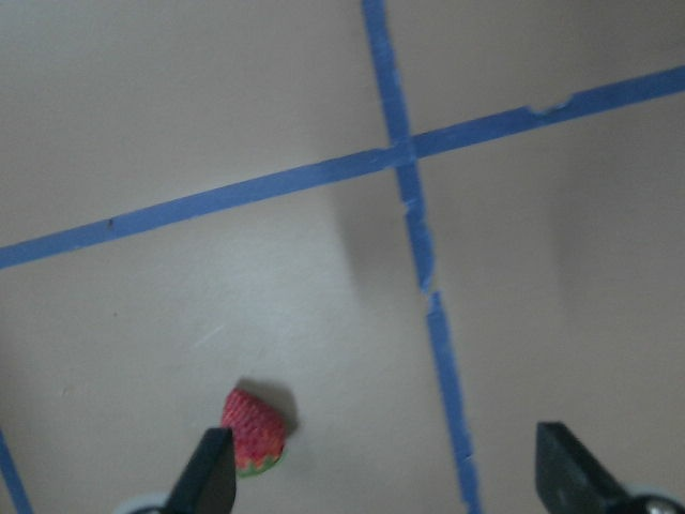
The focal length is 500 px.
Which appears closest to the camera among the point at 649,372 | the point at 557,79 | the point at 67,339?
the point at 557,79

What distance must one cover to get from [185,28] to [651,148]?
0.200 m

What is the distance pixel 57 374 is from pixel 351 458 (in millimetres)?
153

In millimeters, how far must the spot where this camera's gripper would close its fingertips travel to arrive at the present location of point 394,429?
82

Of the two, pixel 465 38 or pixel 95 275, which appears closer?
pixel 465 38

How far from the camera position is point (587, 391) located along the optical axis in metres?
0.226

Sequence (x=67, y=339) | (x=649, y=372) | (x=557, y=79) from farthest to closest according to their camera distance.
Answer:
(x=67, y=339) → (x=649, y=372) → (x=557, y=79)

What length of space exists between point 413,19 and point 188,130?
0.347 feet

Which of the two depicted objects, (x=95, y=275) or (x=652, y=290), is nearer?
(x=652, y=290)

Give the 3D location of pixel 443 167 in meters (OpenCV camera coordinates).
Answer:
(0.042, -0.039, 0.211)

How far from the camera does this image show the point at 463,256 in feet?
0.715

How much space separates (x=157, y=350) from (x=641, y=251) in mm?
224

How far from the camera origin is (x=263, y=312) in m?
0.232

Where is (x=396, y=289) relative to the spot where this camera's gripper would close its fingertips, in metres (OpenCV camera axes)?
(0.011, -0.044, 0.063)

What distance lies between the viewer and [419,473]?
241 millimetres

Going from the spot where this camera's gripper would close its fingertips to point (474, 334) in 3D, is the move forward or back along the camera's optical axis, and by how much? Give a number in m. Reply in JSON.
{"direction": "forward", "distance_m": 0.064}

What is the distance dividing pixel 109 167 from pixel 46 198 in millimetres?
36

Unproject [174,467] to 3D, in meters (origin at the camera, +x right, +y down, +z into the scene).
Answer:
(-0.086, 0.107, 0.253)

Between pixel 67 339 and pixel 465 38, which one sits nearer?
pixel 465 38

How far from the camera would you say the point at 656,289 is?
0.701 feet

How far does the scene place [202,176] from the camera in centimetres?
22.2

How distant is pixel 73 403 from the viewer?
25.1cm

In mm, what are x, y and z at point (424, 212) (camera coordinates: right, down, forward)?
(35, -20, 216)

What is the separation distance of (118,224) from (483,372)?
0.182 meters

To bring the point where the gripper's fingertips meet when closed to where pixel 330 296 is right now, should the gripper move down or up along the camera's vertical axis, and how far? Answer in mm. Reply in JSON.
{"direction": "up", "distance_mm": 41}

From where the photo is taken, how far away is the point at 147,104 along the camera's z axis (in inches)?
8.57

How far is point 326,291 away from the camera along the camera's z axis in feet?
0.744
